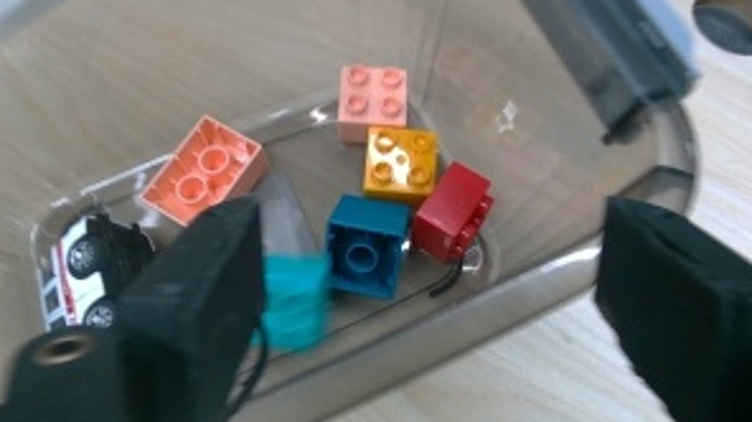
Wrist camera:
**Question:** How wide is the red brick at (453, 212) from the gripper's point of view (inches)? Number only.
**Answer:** 1.0

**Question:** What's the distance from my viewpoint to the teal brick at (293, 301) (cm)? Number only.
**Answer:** 22.1

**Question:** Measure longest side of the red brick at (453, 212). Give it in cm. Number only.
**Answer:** 4.1

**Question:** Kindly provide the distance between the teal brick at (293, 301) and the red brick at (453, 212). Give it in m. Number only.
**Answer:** 0.074

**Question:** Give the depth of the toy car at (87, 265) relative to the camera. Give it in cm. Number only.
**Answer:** 20.6

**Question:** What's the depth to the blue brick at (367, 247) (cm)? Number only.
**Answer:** 23.6

